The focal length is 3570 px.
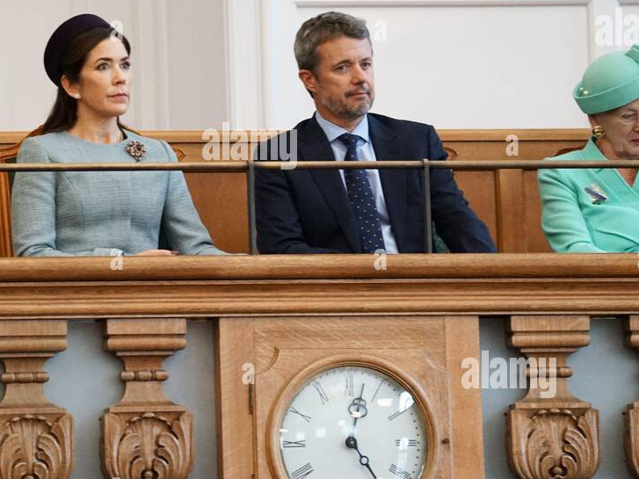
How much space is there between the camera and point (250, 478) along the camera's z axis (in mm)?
7284

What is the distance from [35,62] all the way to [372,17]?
1.25m

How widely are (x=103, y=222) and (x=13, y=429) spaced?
3.21 feet

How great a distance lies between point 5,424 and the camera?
283 inches

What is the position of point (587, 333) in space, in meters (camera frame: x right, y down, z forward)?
(0.57, 0.20, 7.56)

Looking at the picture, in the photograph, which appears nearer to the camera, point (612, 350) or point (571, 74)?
point (612, 350)

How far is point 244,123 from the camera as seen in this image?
11.9 m

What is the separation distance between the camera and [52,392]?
289 inches

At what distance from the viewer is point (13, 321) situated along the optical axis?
7281mm

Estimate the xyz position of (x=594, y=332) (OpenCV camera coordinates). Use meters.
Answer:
(0.59, 0.20, 7.63)

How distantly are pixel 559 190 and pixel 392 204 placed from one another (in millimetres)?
416

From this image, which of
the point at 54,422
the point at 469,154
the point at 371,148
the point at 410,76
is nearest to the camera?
the point at 54,422

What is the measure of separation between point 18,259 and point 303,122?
5.22ft

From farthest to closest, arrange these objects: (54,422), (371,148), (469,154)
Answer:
(469,154) > (371,148) > (54,422)

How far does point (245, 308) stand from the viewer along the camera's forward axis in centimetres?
740

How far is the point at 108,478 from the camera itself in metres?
7.28

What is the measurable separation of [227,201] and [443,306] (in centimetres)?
240

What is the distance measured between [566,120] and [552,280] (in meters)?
5.31

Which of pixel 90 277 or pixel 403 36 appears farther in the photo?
pixel 403 36

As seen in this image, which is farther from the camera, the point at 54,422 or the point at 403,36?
the point at 403,36

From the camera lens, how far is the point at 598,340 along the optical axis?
25.0ft

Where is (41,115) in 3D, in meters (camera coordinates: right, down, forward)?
(-1.01, -0.45, 12.97)

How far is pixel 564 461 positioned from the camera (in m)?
7.43
